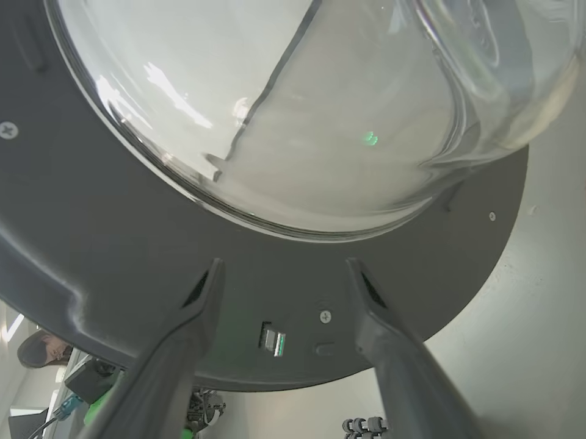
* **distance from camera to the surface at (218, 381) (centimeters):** 14
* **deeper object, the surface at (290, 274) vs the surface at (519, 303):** surface at (519, 303)
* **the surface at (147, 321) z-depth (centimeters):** 13
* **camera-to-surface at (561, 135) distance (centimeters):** 49
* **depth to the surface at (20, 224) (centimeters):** 12
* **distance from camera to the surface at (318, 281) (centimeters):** 17
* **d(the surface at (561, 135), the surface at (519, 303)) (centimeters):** 28
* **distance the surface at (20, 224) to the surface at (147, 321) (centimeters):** 7
